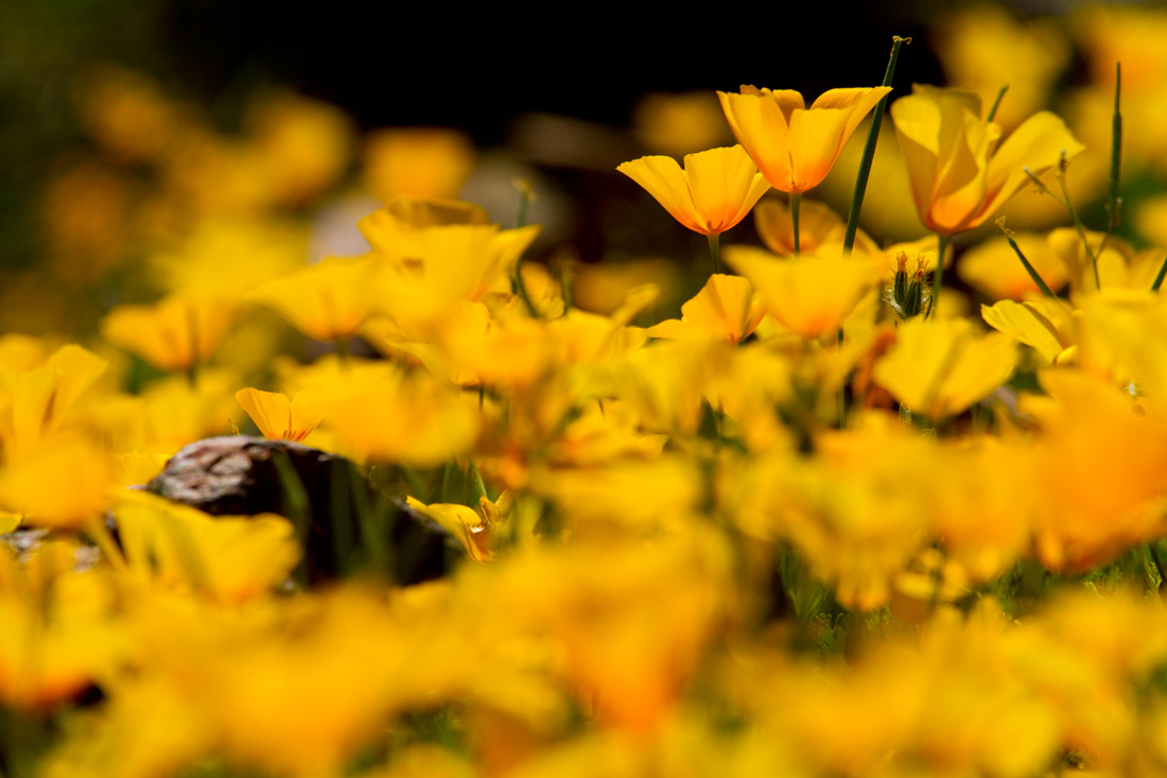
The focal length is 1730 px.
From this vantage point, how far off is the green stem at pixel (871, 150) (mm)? About 439 millimetres
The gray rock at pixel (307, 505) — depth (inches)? About 16.4 inches
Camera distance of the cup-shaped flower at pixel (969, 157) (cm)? About 42.8 centimetres
